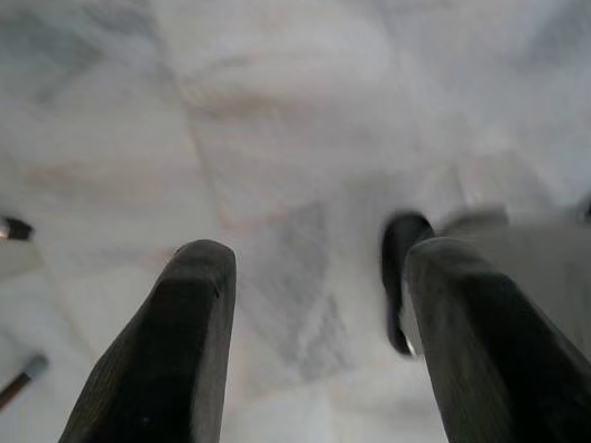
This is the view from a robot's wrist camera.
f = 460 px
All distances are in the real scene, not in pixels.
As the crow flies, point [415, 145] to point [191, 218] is 31.4cm.
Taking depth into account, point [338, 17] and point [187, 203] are 31.0cm apart.
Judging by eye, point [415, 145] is 59.3cm from the camera.
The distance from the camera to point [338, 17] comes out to 57.8cm.
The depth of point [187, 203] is 62.2cm.
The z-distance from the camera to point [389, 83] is 58.5cm.
